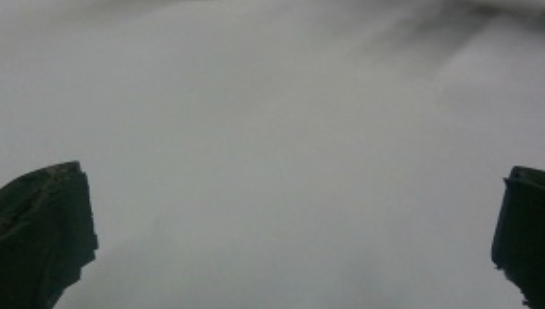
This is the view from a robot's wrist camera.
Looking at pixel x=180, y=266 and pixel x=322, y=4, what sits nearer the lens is pixel x=180, y=266.
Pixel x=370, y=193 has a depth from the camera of 20.2 centimeters.
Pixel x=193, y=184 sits 19.3 centimeters from the camera.
